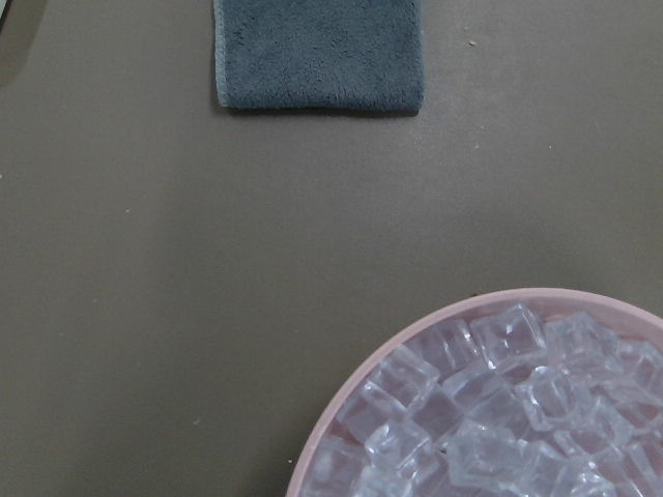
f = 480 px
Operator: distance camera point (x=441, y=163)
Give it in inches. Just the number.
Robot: 11.5
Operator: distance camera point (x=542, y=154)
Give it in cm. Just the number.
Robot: 29.6
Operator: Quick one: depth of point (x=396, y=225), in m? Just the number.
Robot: 0.285
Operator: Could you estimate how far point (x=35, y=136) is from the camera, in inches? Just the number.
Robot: 10.9
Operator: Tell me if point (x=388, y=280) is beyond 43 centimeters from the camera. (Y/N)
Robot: N
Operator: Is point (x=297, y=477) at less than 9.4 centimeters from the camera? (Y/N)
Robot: N
